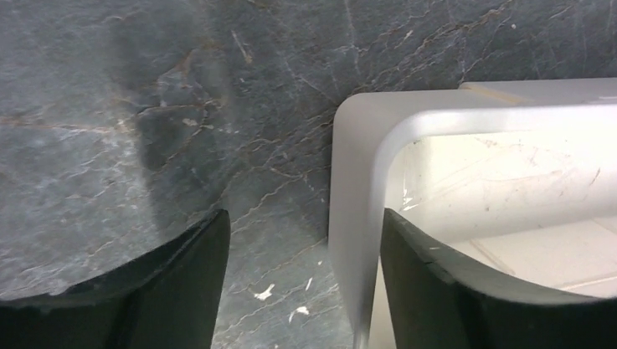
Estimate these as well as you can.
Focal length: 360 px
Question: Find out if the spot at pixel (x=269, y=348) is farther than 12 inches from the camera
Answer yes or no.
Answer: no

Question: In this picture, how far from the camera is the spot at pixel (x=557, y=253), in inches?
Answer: 7.3

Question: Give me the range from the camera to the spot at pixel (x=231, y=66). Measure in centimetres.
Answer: 13.2

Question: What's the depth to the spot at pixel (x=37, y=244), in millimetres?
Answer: 139

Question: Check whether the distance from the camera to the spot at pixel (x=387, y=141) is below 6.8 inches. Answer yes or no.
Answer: yes

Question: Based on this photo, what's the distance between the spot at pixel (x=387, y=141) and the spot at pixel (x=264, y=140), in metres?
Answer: 0.069

